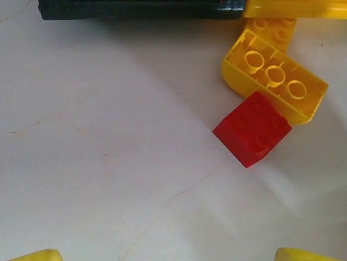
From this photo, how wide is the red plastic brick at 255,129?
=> Roughly 3.6 cm.
